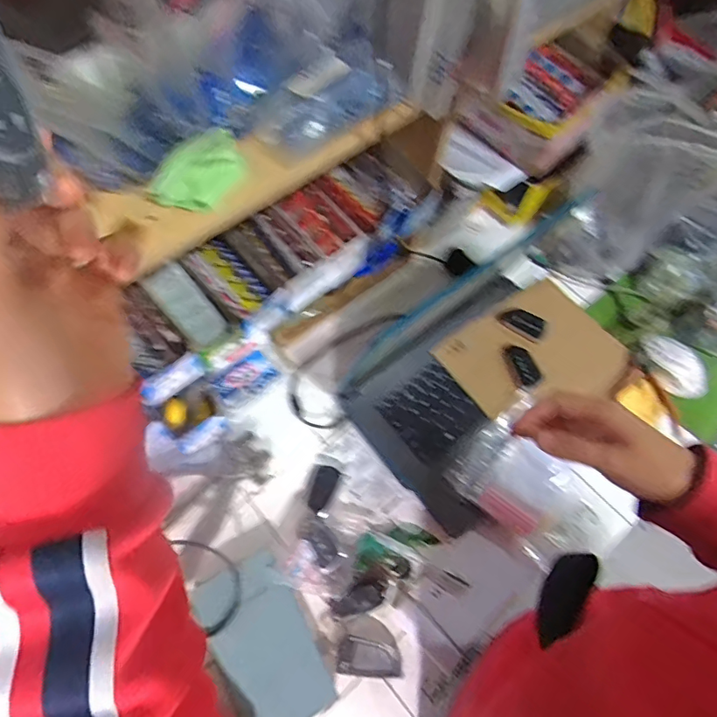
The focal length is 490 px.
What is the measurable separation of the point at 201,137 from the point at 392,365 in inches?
14.92

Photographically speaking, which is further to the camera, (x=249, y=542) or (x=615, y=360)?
(x=615, y=360)

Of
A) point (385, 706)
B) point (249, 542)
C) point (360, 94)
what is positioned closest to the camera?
point (360, 94)

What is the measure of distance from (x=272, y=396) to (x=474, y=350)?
29.1 centimetres

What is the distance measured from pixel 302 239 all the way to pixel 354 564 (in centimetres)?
39.1

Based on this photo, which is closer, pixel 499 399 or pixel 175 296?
pixel 175 296

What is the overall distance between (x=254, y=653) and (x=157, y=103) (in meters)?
0.542

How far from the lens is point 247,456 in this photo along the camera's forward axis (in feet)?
2.046

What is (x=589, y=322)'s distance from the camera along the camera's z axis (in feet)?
2.372

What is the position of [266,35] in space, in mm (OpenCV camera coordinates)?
(-83, -290, 440)

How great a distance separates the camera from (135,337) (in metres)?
0.547

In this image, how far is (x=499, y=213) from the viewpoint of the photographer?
0.815m

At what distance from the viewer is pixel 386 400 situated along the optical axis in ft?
2.178

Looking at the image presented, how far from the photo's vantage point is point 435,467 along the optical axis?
624 mm

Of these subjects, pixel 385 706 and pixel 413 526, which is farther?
pixel 413 526

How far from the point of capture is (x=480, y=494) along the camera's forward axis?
0.604m

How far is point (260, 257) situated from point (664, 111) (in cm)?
56.2

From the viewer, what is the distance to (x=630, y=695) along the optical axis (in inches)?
8.97

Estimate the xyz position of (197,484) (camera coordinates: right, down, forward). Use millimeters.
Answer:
(-201, 158, 612)

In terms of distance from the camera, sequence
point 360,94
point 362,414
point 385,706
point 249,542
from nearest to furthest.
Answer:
point 360,94 → point 385,706 → point 249,542 → point 362,414

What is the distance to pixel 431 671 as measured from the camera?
0.538 meters

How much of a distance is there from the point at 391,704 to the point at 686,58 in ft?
2.905

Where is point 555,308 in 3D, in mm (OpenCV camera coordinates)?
(292, -75, 728)
